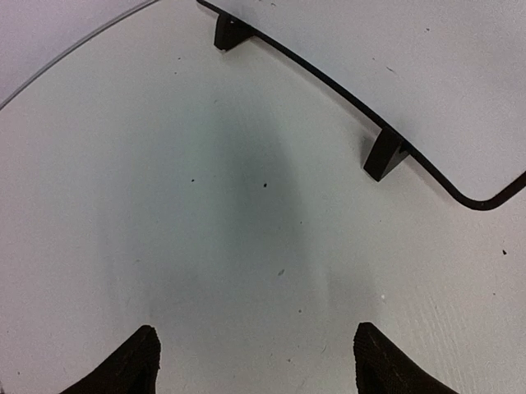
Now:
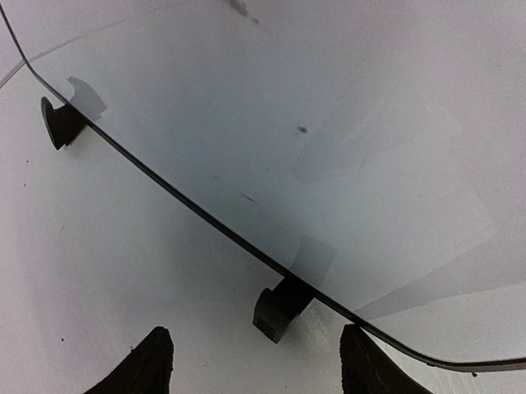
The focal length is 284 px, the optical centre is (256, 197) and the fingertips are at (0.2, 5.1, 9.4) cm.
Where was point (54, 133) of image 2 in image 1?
[217, 39]
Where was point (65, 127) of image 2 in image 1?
[228, 37]
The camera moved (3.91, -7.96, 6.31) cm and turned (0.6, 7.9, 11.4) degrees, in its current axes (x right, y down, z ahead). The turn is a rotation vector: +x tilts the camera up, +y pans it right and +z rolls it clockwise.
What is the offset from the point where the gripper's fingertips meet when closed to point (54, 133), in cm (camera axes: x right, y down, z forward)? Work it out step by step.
Match in image 1: (217, 39)
Lens distortion: too large to triangulate
Estimated depth ≈ 13.7 cm
Right of the camera ≈ -12.1 cm
Down from the camera ≈ -3.9 cm
From the fingertips = (right, down, depth) − fingertips = (-12.1, -3.9, 13.7) − (0.2, 5.1, 9.4) = (-12.3, -9.0, 4.3) cm
Between the fingers? no
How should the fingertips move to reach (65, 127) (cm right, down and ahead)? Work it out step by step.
Match in image 1: (228, 37)
Lens distortion: too large to triangulate
Estimated depth ≈ 14.1 cm
Right of the camera ≈ -11.6 cm
Down from the camera ≈ -4.2 cm
From the fingertips = (right, down, depth) − fingertips = (-11.6, -4.2, 14.1) − (0.2, 5.1, 9.4) = (-11.8, -9.3, 4.7) cm
Between the fingers? no
